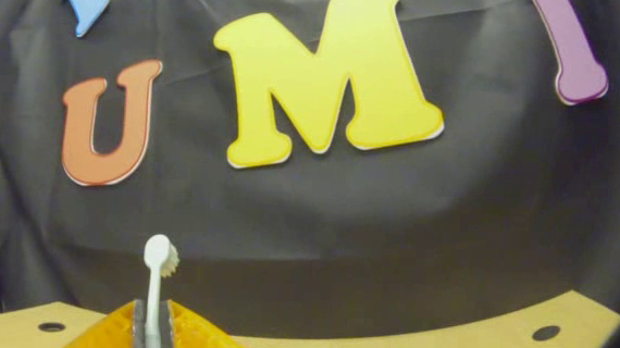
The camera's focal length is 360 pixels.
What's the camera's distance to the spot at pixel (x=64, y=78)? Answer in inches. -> 29 in
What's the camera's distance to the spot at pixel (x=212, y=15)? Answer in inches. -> 25 in
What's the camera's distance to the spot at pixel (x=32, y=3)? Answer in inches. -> 33 in
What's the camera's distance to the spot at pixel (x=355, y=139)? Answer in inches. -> 21 in
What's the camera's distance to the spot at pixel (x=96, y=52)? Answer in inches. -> 29 in
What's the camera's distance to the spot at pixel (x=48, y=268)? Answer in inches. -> 26 in
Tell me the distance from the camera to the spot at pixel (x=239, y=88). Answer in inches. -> 24 in
